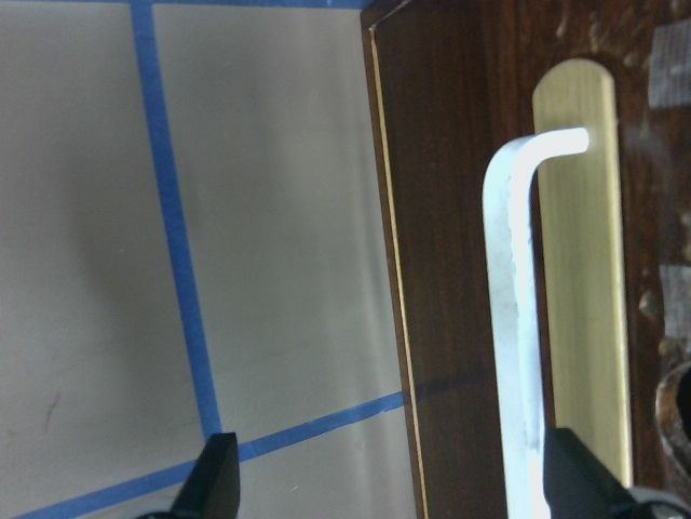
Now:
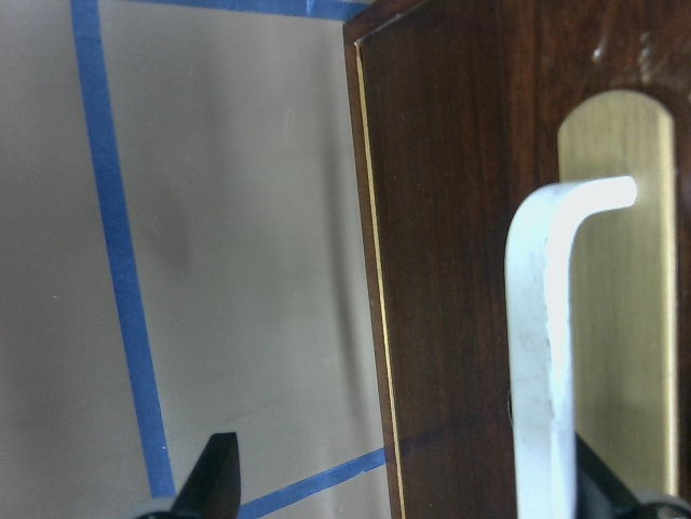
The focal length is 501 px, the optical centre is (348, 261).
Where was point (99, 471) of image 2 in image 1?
[159, 395]
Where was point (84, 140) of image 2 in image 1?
[143, 121]
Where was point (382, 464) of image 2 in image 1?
[400, 406]
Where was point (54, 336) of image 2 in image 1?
[122, 283]
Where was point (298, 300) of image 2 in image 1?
[323, 258]
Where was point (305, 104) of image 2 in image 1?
[327, 85]
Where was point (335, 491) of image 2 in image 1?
[358, 426]
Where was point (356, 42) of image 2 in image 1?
[371, 27]
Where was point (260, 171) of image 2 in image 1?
[289, 145]
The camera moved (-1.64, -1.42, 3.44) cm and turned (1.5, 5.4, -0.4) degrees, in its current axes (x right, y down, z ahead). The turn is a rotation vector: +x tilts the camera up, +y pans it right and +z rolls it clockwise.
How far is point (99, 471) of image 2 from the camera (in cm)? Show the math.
In image 1: (159, 395)
Lens distortion: small
With the camera's turn undone = (159, 395) rotated by (-1.5, -5.4, 0.4) degrees = (100, 414)
Shift in y = 414 − 471 = -57 px
Pixels from centre = 414 − 261 = 153 px
Depth = (focal length × move down − pixels from centre × move ahead) ÷ shift = (501 × (-1.42) − 153 × 3.44) ÷ (-57) = (-711.42 − 526.32) ÷ (-57) = -1237.74 ÷ (-57) = 21.7 cm
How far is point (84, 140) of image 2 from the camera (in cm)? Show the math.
In image 1: (143, 121)
Lens distortion: small
With the camera's turn undone = (143, 121) rotated by (-1.5, -5.4, 0.4) degrees = (88, 128)
Shift in y = 128 − 140 = -12 px
Pixels from centre = 128 − 261 = -133 px
Depth = (focal length × move down − pixels from centre × move ahead) ÷ shift = (501 × (-1.42) − (-133) × 3.44) ÷ (-12) = (-711.42 − (-457.52)) ÷ (-12) = -253.9 ÷ (-12) = 21.2 cm
